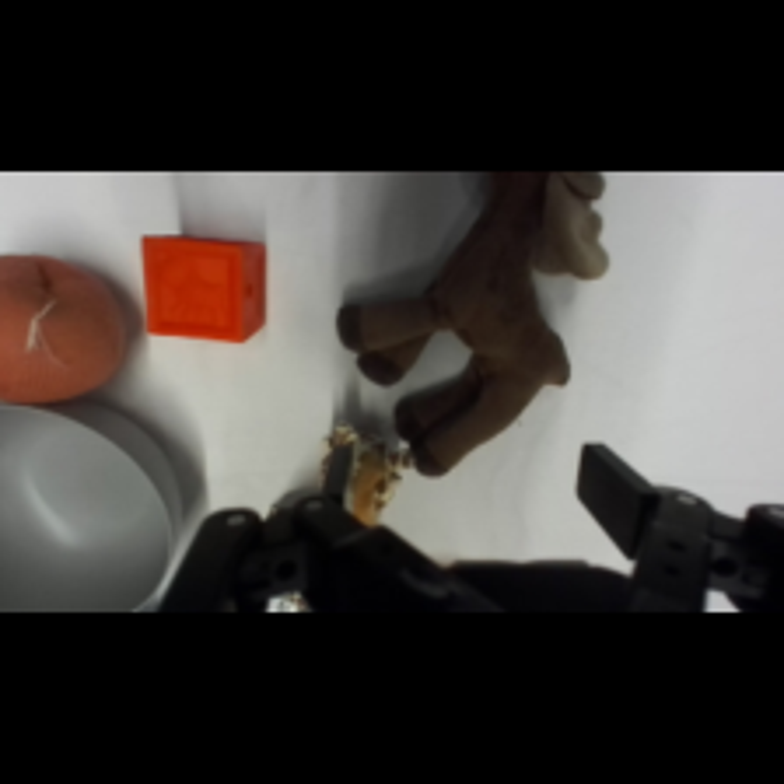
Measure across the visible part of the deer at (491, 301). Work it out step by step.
Physical size ~ 10.6 cm
Endpoints: (452, 257), (563, 383)
Apparent size = sqrt((563 - 452)**2 + (383 - 257)**2) = 168 px
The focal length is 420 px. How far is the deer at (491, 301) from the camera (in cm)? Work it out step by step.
Distance from the camera = focal length * physical size / apparent size = 420 * 10.6 / 168 = 26.5 cm
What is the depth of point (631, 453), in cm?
33.4
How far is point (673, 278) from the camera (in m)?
0.293
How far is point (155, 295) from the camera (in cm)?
24.1
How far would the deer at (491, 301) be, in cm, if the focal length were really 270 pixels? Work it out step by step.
Distance from the camera = focal length * physical size / apparent size = 270 * 10.6 / 168 = 17.0 cm
